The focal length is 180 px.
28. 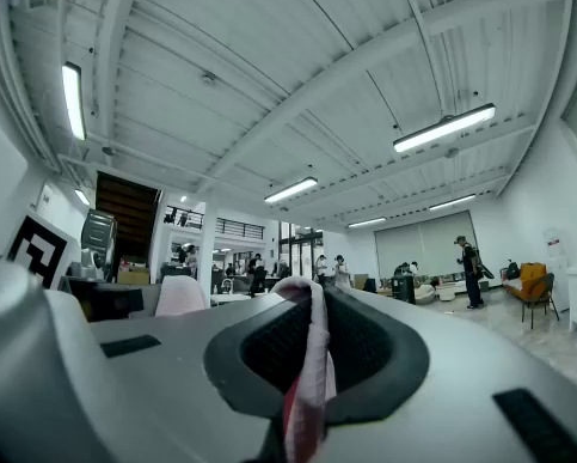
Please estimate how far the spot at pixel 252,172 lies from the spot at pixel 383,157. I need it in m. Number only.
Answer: 2.27
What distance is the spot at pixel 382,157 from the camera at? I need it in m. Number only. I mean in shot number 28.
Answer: 2.41
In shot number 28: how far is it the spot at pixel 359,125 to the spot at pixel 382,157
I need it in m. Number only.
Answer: 0.87
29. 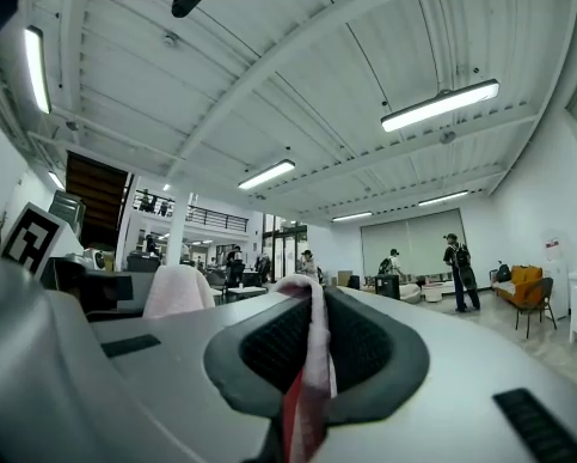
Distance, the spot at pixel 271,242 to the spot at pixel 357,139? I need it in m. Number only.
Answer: 3.78
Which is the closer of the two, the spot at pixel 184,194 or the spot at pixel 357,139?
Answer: spot at pixel 357,139
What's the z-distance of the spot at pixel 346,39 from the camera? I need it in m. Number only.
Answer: 0.89
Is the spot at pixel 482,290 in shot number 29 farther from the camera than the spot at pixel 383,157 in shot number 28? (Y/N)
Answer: Y
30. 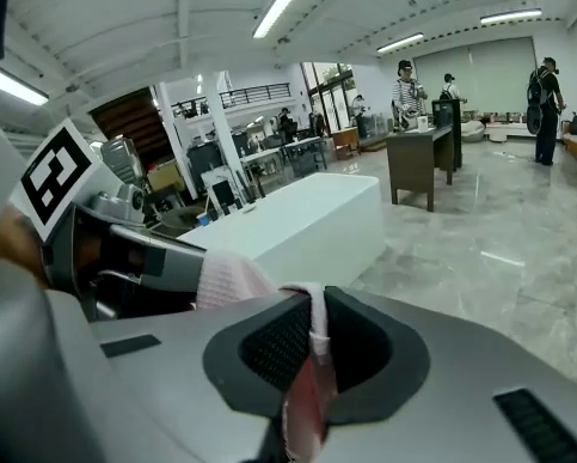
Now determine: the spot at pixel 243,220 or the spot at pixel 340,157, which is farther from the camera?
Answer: spot at pixel 340,157
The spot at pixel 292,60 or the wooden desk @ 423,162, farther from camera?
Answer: spot at pixel 292,60
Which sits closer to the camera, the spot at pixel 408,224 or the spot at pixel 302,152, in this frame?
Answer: spot at pixel 408,224
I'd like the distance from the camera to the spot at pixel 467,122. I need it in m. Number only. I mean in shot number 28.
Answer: 1.08
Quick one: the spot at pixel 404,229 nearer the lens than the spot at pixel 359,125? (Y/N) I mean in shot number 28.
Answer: N
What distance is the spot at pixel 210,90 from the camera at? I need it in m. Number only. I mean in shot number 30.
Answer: 2.72
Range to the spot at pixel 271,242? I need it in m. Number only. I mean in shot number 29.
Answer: 5.28
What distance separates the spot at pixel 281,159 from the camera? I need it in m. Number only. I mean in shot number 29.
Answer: 2.80
